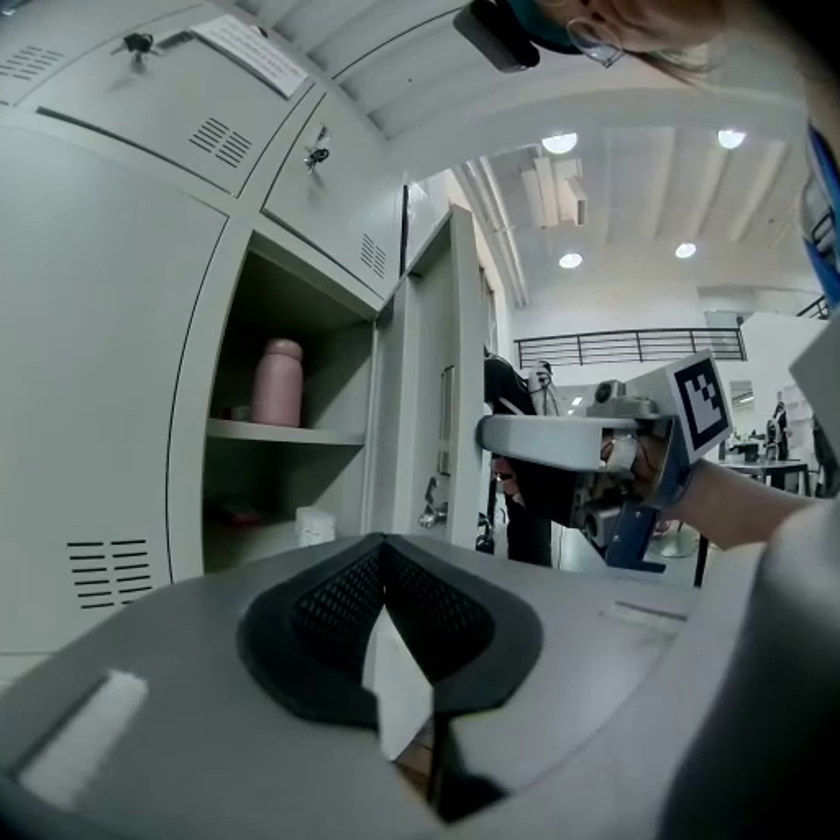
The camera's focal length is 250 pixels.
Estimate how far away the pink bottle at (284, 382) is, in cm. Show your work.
Real size ~ 7.2 cm
Opposite edges: (255, 379), (302, 384)
Apparent size = sqrt((302 - 255)**2 + (384 - 379)**2) = 47 px
Distance from the camera = focal length * real size / apparent size = 250 * 7.2 / 47 = 38.3 cm
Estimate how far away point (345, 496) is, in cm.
46.7
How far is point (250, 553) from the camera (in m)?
0.349
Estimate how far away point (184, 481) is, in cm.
17.7
